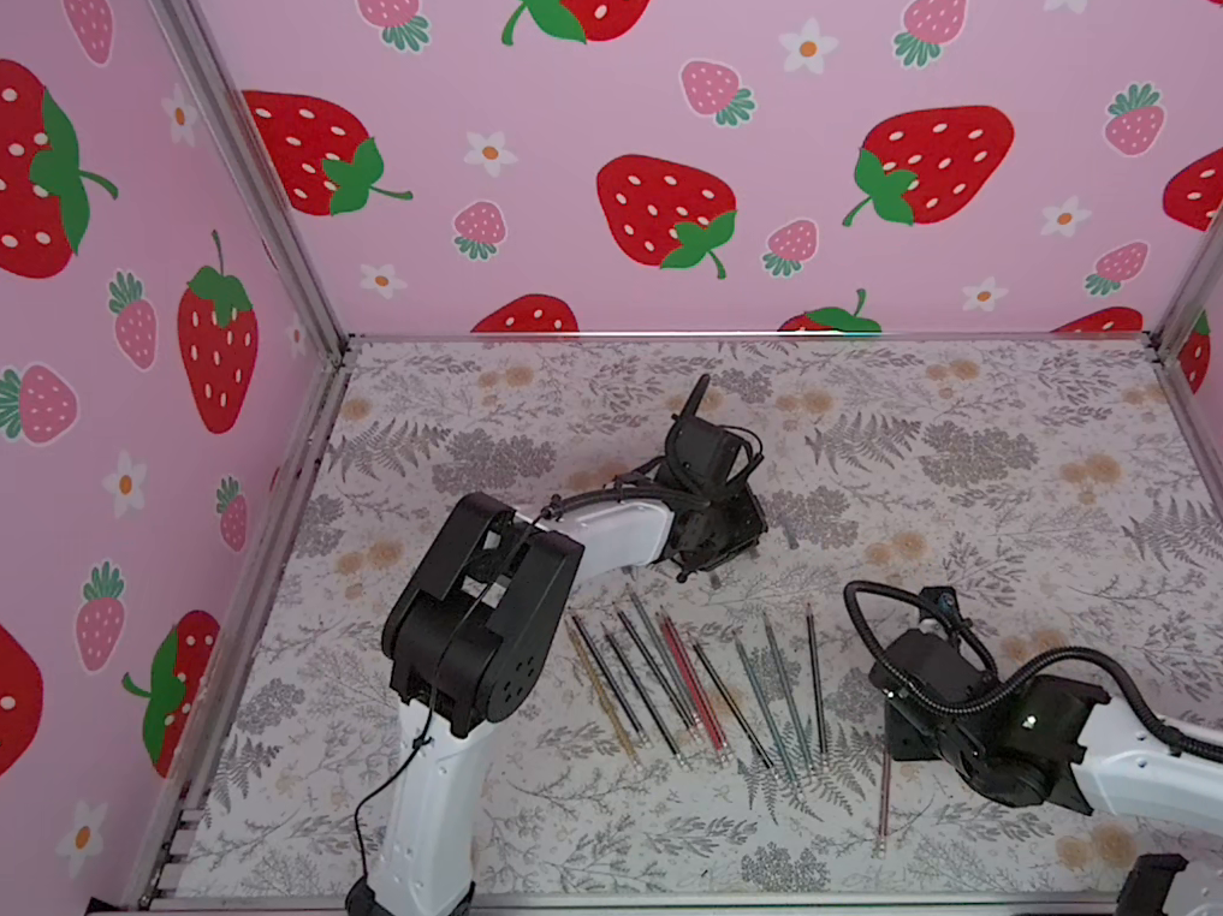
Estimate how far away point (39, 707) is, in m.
0.73
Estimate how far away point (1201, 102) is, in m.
1.01
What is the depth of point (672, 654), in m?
0.94
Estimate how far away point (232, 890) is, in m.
0.80
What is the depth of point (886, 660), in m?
0.65
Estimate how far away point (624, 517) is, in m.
0.69
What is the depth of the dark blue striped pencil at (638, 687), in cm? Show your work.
True size ≈ 16.5 cm
Edge pixels: (600, 620), (677, 754)
Size in the image = √((677 − 600)² + (754 − 620)²) = 155 px
Focal length ≈ 880 px
Depth = focal length × true size / size in the image = 880 × 16.5 / 155 = 93.7 cm
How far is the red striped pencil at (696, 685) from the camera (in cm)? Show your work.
True size ≈ 16.3 cm
Edge pixels: (664, 615), (727, 755)
Size in the image = √((727 − 664)² + (755 − 615)²) = 154 px
Depth = focal length × true size / size in the image = 880 × 16.3 / 154 = 93.1 cm
